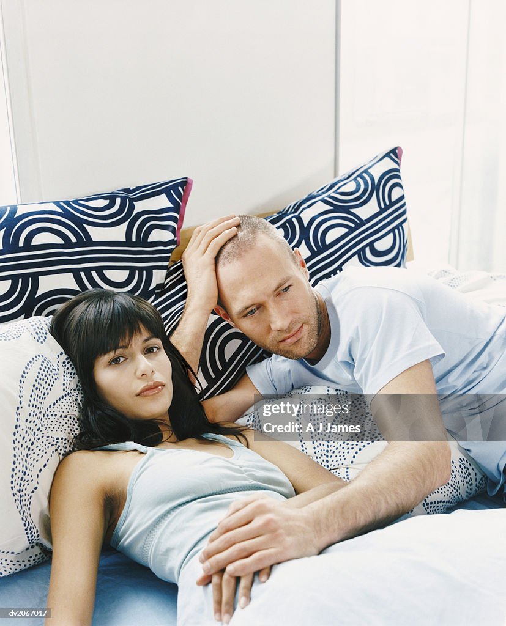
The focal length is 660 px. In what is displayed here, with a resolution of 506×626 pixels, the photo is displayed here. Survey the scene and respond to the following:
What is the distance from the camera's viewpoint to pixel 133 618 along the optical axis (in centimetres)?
86

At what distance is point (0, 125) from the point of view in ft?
4.50

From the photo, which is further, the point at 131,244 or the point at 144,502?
the point at 131,244

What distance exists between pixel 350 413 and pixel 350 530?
1.20 feet

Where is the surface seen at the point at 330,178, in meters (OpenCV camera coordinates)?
(0.24, -0.42, 2.06)

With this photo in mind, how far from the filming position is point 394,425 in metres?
1.08

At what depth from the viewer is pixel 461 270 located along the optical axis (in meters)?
2.68

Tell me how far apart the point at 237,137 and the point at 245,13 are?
32 cm

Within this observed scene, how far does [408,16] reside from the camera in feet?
7.54

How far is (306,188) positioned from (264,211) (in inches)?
7.6

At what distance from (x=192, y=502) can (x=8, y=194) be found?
843 mm

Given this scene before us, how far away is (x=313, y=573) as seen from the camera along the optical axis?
2.51 ft

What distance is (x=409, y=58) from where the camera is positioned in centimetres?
233

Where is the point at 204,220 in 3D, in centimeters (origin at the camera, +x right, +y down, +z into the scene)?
(-13, -24, 171)

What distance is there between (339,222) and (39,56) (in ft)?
2.46

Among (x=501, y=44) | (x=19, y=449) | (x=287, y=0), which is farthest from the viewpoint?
(x=501, y=44)

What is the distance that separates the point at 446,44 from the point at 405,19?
21 centimetres

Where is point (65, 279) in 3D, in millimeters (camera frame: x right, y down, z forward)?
(-330, -60, 1159)

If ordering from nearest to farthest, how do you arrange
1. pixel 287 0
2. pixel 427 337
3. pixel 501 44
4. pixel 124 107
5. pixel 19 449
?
1. pixel 19 449
2. pixel 427 337
3. pixel 124 107
4. pixel 287 0
5. pixel 501 44

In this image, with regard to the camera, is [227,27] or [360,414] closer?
[360,414]

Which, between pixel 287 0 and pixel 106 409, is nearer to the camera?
pixel 106 409

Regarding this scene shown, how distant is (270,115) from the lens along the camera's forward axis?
5.98 ft

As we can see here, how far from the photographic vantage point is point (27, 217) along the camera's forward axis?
117 cm
